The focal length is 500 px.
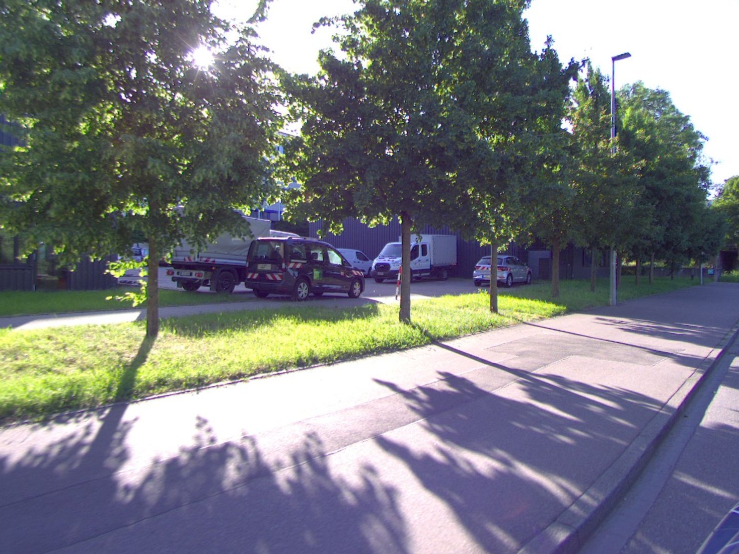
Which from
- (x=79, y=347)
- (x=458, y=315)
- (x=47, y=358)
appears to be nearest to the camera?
(x=47, y=358)

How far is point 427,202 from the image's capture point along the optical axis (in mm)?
8569

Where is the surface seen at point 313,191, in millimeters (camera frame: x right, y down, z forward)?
(-1067, -1552, 9343)

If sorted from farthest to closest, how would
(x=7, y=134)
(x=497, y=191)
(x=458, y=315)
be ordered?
(x=458, y=315), (x=497, y=191), (x=7, y=134)

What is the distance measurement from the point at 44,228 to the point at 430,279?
23.7m

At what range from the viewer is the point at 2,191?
6.82 m

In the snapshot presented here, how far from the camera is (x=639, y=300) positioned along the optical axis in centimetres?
1972

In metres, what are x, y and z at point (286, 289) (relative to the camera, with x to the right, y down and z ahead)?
(-2.32, 0.34, 13.89)

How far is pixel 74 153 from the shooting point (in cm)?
621

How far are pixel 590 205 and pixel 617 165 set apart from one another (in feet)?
5.84

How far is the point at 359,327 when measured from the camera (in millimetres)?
9291

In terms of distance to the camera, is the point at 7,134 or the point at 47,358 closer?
the point at 7,134

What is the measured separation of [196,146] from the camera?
6.50 m

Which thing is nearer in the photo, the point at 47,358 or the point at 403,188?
the point at 47,358

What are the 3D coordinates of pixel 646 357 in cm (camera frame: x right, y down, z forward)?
(425, 119, 795)

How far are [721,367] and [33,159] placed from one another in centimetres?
1037

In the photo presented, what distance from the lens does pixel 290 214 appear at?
862 centimetres

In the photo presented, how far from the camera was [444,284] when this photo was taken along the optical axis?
24.8m

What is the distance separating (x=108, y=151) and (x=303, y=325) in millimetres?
4508

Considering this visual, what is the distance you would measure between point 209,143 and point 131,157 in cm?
95

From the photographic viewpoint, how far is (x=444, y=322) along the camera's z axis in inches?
415

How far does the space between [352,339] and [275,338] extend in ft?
4.12

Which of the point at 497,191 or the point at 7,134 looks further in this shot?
the point at 497,191
